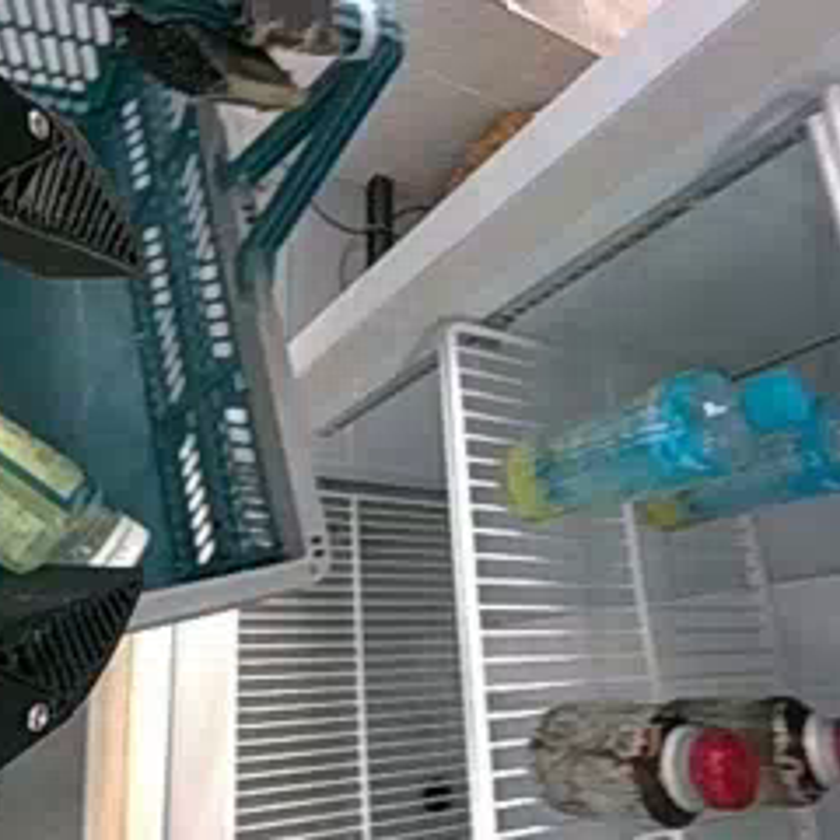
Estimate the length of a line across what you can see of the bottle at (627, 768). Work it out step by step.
True size: about 12.7 cm
Edge pixels: (533, 768), (757, 768)
Size in the image = 757 - 533 = 224 px
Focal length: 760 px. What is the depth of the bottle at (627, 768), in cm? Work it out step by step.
Depth = focal length * true size / size in the image = 760 * 12.7 / 224 = 43.1 cm
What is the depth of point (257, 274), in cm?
29.3
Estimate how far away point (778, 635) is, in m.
0.662
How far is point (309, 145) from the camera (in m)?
0.262
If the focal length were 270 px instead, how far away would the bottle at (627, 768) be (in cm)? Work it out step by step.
Depth = focal length * true size / size in the image = 270 * 12.7 / 224 = 15.3 cm
